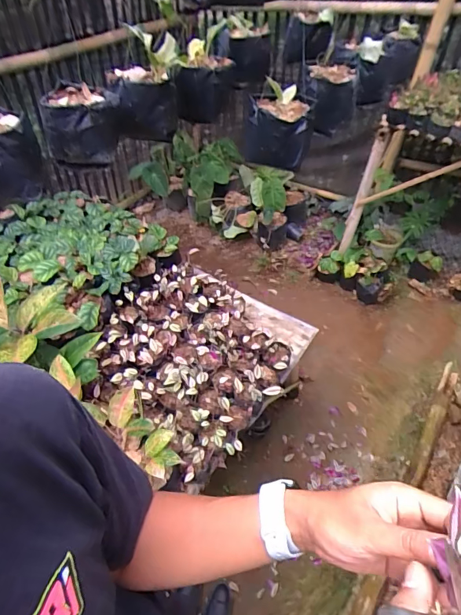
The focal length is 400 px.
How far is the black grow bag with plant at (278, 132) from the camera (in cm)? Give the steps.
Edge pixels: (274, 93), (274, 168)
Physical span: about 17.4 cm
Span in the image = 168 - 93 = 75 px
Distance = focal length * physical span / span in the image = 400 * 17.4 / 75 = 92.8 cm
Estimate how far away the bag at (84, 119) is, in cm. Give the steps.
Edge pixels: (79, 83), (79, 166)
Physical span: about 17.8 cm
Span in the image = 166 - 83 = 83 px
Distance = focal length * physical span / span in the image = 400 * 17.8 / 83 = 85.8 cm
